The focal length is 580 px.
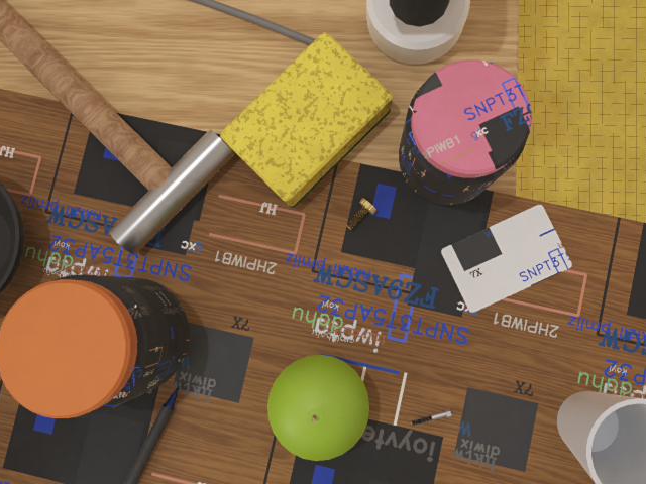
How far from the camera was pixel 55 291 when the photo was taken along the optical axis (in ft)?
1.146

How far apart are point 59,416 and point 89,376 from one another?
3.0 centimetres

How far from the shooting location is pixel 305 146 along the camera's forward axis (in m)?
0.423

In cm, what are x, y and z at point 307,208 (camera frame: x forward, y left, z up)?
(45.4, 1.2, 2.7)

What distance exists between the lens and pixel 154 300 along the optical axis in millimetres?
401

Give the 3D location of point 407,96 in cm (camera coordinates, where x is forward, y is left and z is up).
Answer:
(45.6, -6.7, 11.6)

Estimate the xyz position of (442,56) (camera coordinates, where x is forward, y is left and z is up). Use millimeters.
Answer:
(457, -95, 148)

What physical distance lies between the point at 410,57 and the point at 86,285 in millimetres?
285

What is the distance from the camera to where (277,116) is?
1.398ft

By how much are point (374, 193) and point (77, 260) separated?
243mm

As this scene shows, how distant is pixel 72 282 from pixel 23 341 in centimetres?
4.5

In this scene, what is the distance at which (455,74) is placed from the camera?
1.129ft

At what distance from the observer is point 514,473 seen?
426 millimetres

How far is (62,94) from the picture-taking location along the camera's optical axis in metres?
0.452

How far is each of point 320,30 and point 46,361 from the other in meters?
0.315

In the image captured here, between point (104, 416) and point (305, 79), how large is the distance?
30.2cm

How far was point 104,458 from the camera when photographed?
450 millimetres

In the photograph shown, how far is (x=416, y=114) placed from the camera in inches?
13.54
